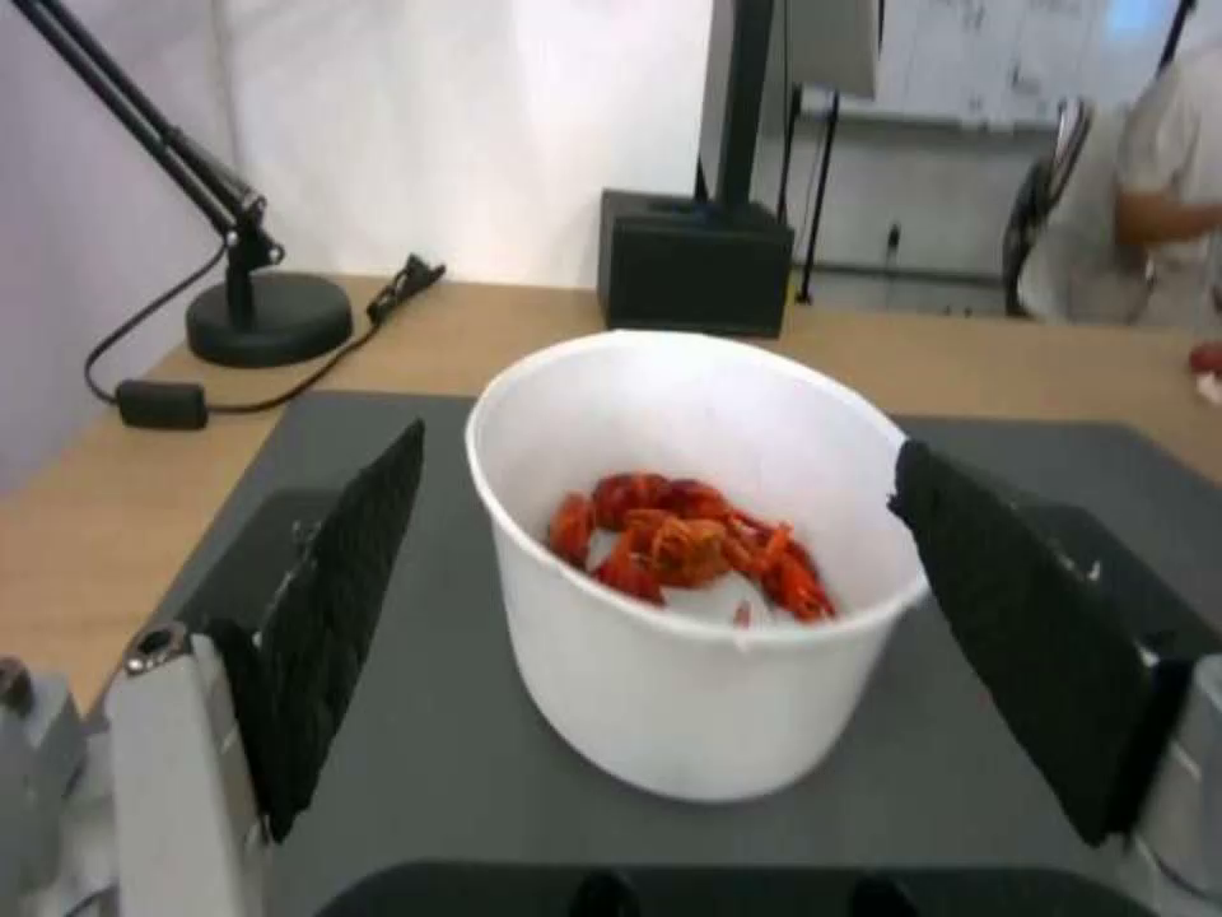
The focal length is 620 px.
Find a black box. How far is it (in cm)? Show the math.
Pixel: (685, 265)
Endpoints: (600, 257), (789, 270)
Apparent size = sqrt((789 - 600)^2 + (270 - 257)^2) = 189 px
Real size ≈ 20.5 cm
Depth = focal length * real size / apparent size = 620 * 20.5 / 189 = 67.2 cm
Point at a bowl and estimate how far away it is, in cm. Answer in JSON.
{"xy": [689, 704], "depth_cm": 25.2}
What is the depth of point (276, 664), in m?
0.078
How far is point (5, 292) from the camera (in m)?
0.687
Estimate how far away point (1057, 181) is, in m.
2.003
